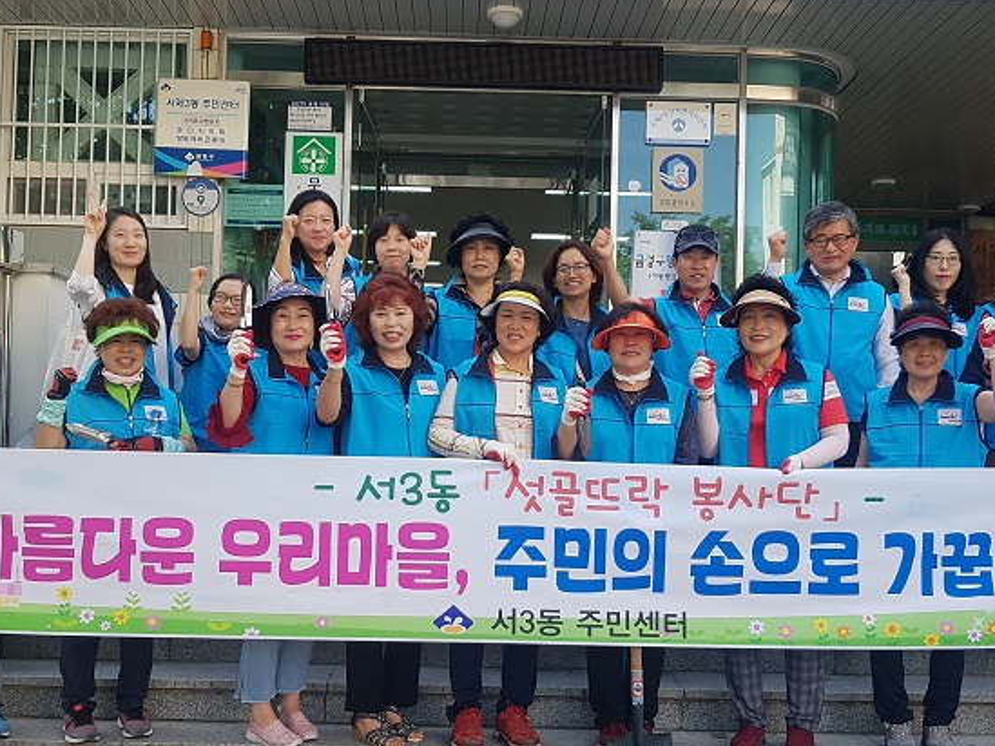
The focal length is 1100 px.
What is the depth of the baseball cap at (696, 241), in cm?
407.0
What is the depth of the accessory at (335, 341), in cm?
372.0
